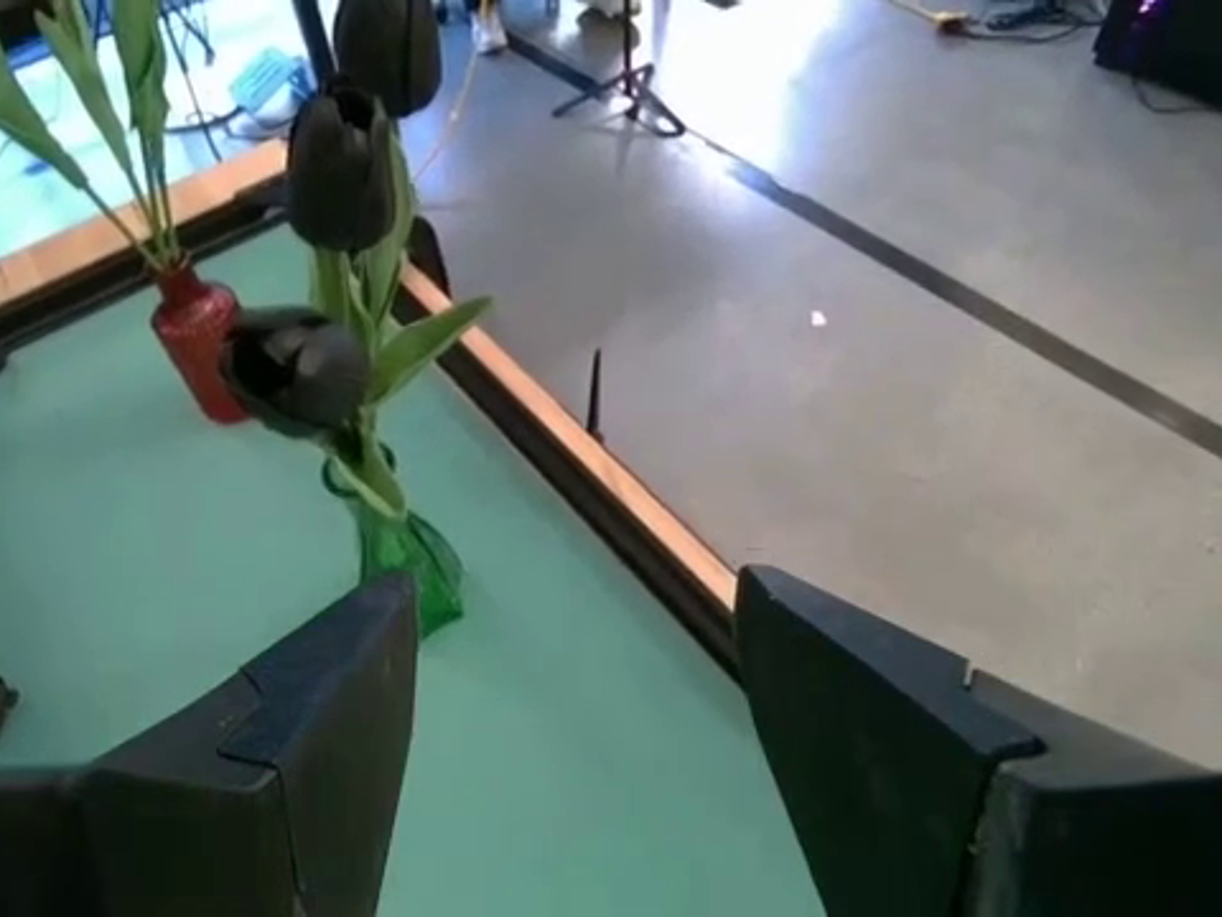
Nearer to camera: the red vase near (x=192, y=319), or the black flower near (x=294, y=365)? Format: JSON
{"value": "black flower"}
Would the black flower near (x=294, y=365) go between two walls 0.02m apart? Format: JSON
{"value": false}
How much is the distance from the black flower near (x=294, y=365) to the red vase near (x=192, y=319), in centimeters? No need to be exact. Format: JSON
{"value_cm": 40}
